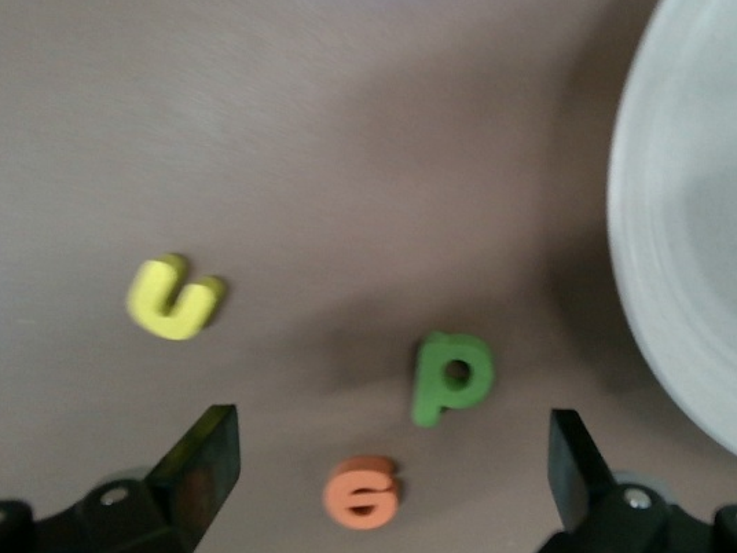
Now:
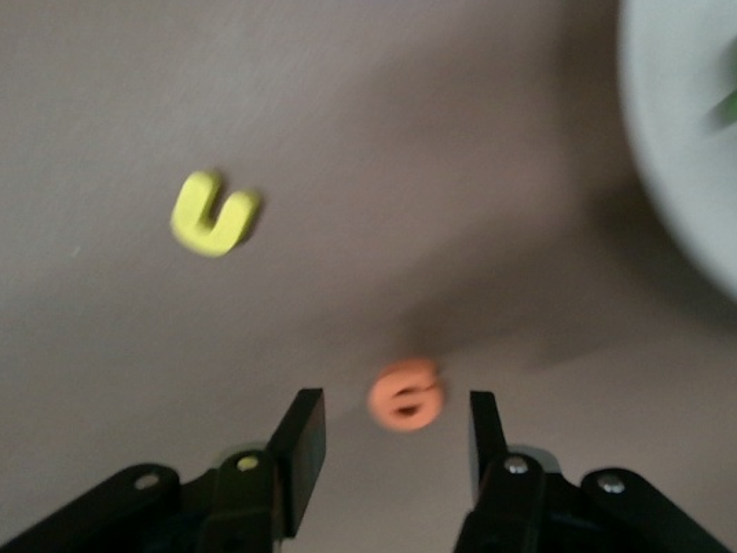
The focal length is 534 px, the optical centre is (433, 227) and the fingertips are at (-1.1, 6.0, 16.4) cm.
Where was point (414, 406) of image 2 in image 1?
[370, 506]
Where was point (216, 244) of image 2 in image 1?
[176, 329]
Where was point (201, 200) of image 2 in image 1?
[160, 284]
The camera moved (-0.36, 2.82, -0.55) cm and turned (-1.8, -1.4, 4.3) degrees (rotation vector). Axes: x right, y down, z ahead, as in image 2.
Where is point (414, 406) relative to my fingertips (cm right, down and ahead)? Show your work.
Same point in image 1: (370, 506)
Lens distortion: small
With the camera's turn undone = (370, 506) rotated by (1.8, 1.4, -4.3) degrees = (404, 488)
Shift in y = 488 - 406 = 82 px
Pixels from centre = 488 - 227 = 261 px
Depth = (focal length × move down - pixels from centre × move ahead) / shift = (534 × 2.82 - 261 × (-0.55)) / 82 = (1505.88 - (-143.55)) / 82 = 1649.43 / 82 = 20.1 cm
Right of the camera = (x - centre x) × depth / focal length = (414 - 433) × 20.1 / 534 = -0.7 cm
Down from the camera = (y - centre y) × depth / focal length = (406 - 227) × 20.1 / 534 = 6.7 cm
From the fingertips = (right, down, depth) - fingertips = (-0.7, 6.7, 20.1) - (-1.1, 6.0, 16.4) = (0.4, 0.7, 3.7) cm
Would closing now pinch that exact spot? no
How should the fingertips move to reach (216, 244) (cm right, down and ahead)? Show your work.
Same point in image 1: (176, 329)
Lens distortion: small
With the camera's turn undone = (176, 329) rotated by (1.8, 1.4, -4.3) degrees = (201, 329)
Shift in y = 329 - 244 = 85 px
Pixels from centre = 329 - 227 = 102 px
Depth = (focal length × move down - pixels from centre × move ahead) / shift = (534 × 2.82 - 102 × (-0.55)) / 85 = (1505.88 - (-56.1)) / 85 = 1561.98 / 85 = 18.4 cm
Right of the camera = (x - centre x) × depth / focal length = (216 - 433) × 18.4 / 534 = -7.5 cm
Down from the camera = (y - centre y) × depth / focal length = (244 - 227) × 18.4 / 534 = 0.6 cm
From the fingertips = (right, down, depth) - fingertips = (-7.5, 0.6, 18.4) - (-1.1, 6.0, 16.4) = (-6.4, -5.4, 2.0) cm
Would closing now pinch that exact spot? no
